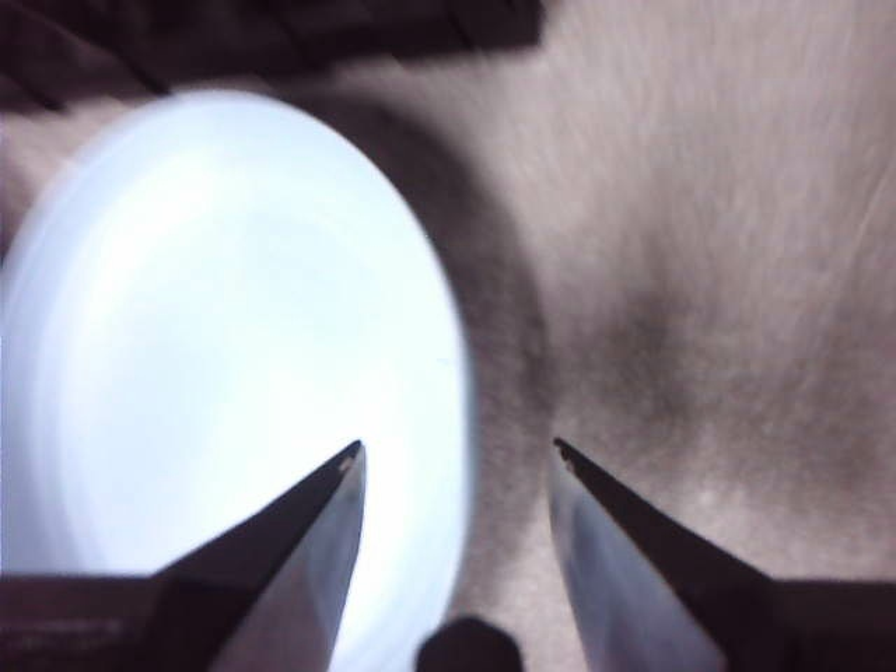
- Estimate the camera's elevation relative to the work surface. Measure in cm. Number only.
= 16.0
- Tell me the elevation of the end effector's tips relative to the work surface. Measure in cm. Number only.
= 4.0
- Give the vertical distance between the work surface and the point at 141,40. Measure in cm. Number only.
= 2.4
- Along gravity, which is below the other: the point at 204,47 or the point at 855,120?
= point at 855,120
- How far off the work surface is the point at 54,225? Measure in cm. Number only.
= 2.1
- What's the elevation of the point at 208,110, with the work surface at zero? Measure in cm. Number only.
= 1.9
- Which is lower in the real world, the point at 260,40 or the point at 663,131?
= point at 663,131
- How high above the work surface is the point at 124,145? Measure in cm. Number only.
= 2.0
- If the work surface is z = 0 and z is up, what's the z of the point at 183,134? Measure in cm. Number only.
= 1.7
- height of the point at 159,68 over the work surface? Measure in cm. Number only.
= 2.2
